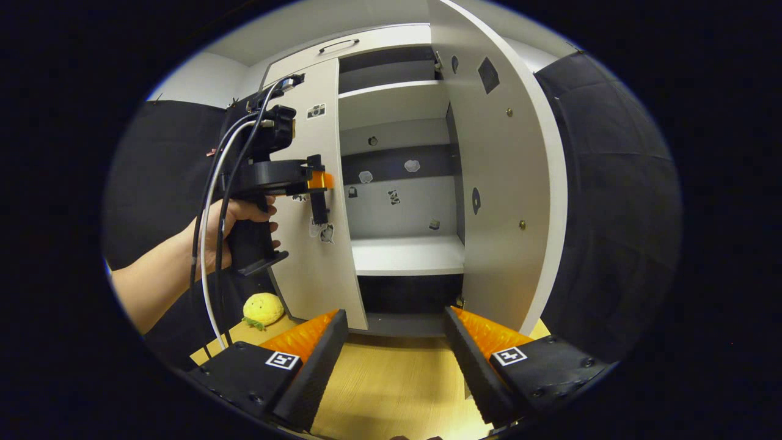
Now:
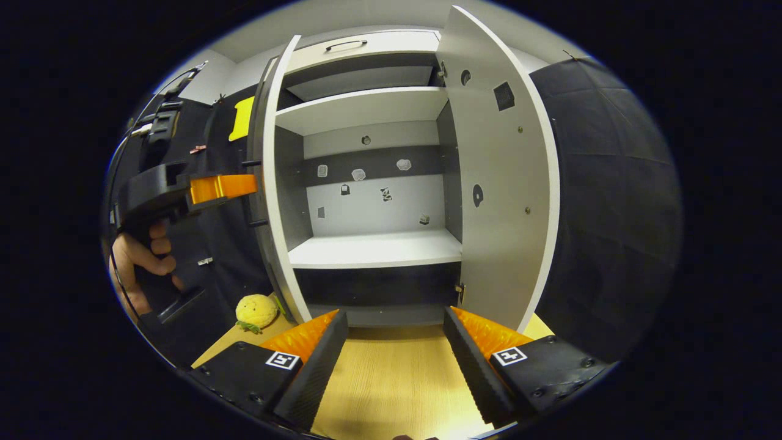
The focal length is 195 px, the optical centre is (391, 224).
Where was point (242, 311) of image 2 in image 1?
[249, 308]
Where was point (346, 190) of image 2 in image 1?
[353, 193]
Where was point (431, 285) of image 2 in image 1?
[439, 294]
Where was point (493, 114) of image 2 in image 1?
[483, 99]
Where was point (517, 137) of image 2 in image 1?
[508, 123]
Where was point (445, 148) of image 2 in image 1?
[453, 147]
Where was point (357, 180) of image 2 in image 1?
[364, 182]
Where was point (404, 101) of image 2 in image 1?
[404, 98]
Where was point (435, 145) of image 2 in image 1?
[445, 144]
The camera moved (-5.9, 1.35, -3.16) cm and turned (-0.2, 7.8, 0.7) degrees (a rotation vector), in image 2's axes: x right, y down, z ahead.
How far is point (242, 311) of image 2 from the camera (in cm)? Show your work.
Match in image 1: (249, 308)
Lens distortion: too large to triangulate
Depth by eye ~ 45.1 cm
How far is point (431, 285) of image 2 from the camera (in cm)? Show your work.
Match in image 1: (439, 294)
Lens distortion: too large to triangulate
Depth by eye ~ 60.6 cm
